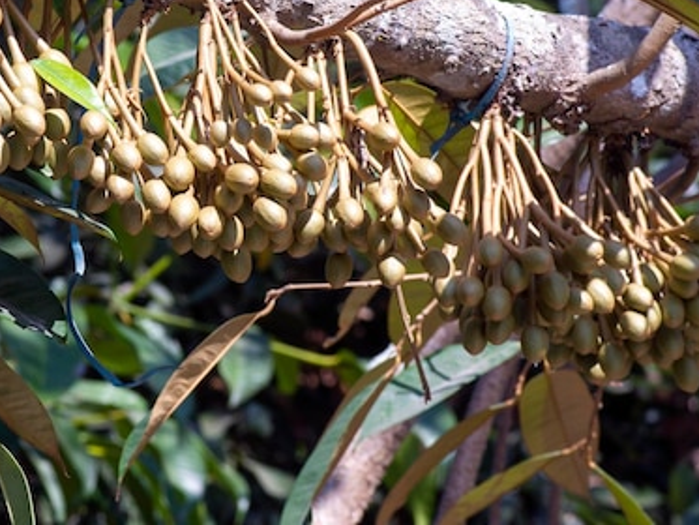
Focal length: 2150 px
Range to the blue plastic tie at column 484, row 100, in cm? 121.1 cm.
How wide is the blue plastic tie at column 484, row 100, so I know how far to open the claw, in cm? 0.8 cm.
